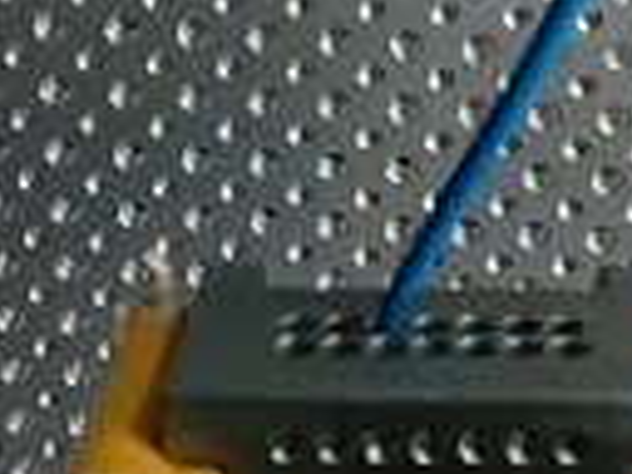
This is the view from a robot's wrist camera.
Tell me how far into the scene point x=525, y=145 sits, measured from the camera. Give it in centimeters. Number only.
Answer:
42.5
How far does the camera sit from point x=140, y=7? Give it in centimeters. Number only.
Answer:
41.3
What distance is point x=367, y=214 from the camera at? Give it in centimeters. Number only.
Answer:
44.1
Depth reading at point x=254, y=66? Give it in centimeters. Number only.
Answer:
41.9
